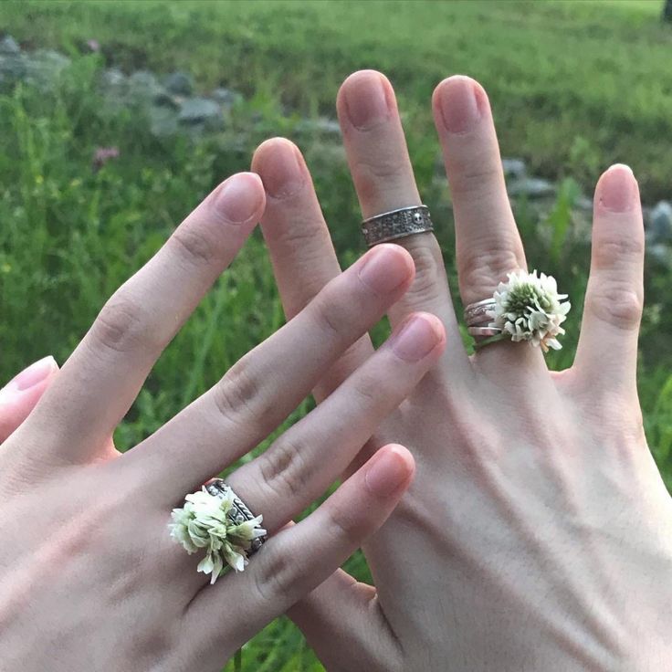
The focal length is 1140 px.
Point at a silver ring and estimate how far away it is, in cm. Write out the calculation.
Location: (396, 225)
Opposite edges: (362, 233), (430, 216)
Size in the image = √((430 − 362)² + (233 − 216)²) = 70 px
True size ≈ 1.9 cm
Depth = focal length × true size ÷ size in the image = 1140 × 1.9 ÷ 70 = 30.9 cm
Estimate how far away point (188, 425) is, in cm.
28.0
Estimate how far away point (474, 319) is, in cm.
31.3
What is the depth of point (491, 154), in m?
0.320
